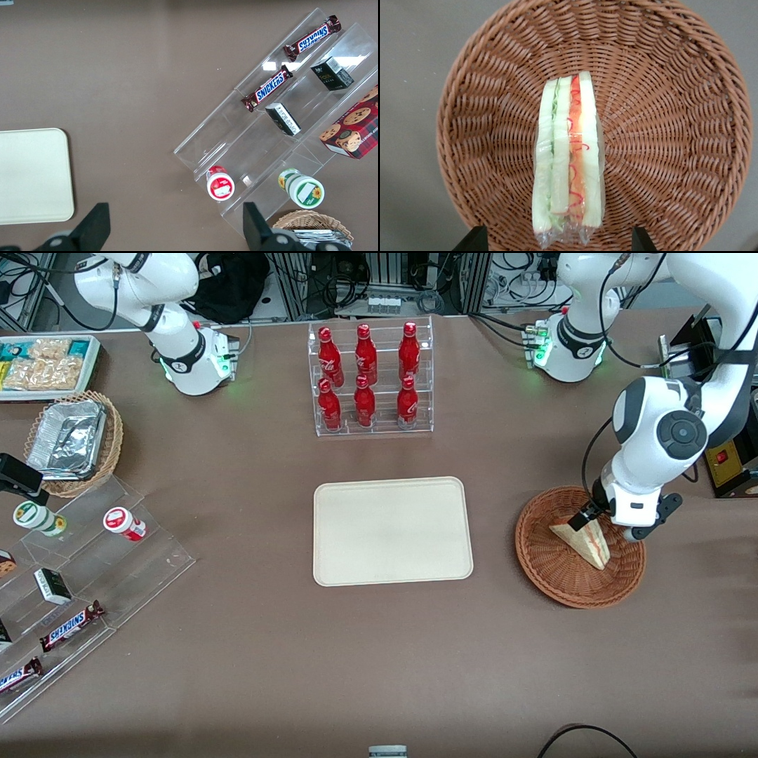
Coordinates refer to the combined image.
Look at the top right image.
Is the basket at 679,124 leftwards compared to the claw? no
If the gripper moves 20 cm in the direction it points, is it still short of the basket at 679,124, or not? no
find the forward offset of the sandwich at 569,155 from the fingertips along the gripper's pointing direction About 0.9 in, forward only.
